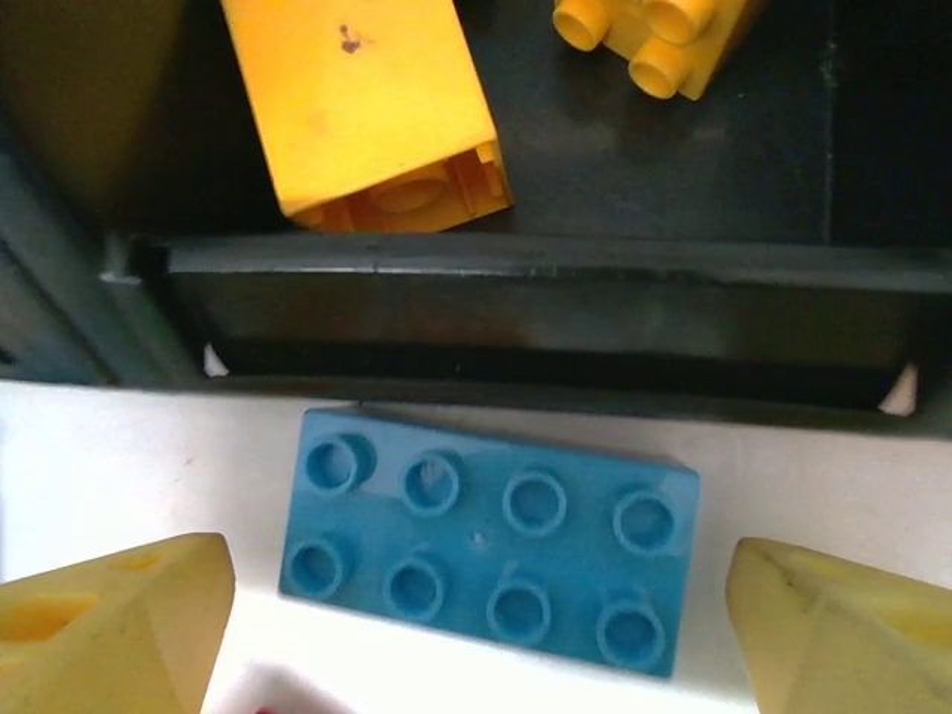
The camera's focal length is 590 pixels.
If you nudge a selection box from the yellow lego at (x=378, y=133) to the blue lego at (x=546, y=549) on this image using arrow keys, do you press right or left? right
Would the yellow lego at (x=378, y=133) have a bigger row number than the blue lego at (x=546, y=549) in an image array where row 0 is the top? no
